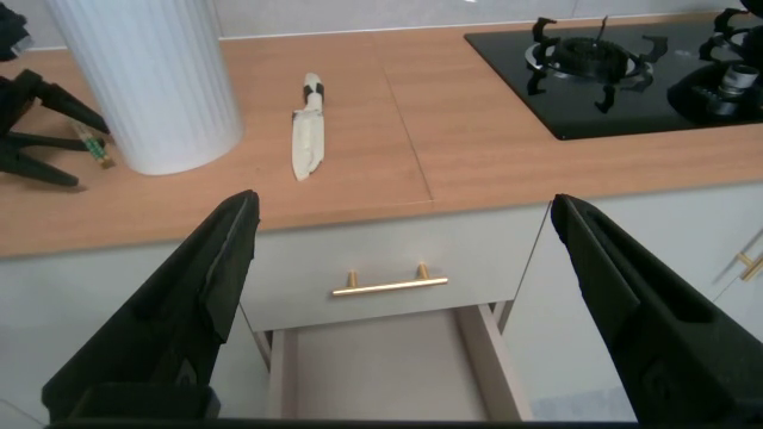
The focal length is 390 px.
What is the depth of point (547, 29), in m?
0.70
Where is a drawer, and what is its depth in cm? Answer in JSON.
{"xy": [411, 367], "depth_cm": 58.4}
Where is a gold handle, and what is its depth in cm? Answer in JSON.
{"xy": [425, 280], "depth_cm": 42.6}
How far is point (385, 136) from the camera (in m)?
0.44
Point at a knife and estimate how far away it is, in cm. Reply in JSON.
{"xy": [308, 117], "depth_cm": 45.6}
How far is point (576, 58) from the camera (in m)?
0.55
